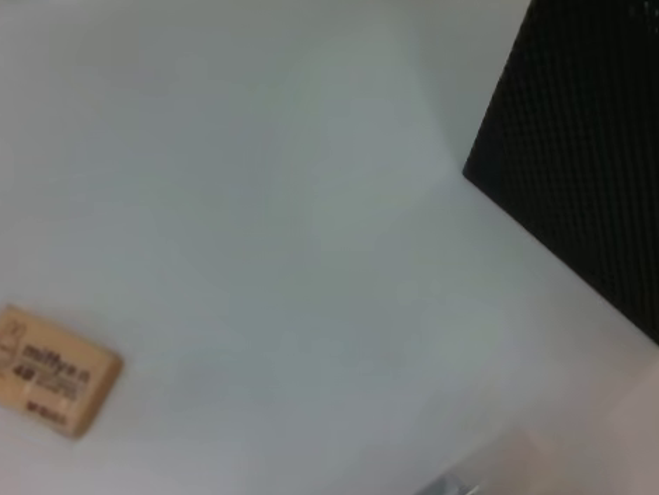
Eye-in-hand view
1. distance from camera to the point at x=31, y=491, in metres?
0.207 metres, roughly.
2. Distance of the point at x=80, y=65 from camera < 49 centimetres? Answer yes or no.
yes
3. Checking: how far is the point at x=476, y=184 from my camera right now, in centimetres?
Approximately 23.3 centimetres.
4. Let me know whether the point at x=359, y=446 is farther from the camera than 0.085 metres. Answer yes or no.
yes
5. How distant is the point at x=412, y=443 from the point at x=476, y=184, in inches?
They're about 2.8 inches apart.
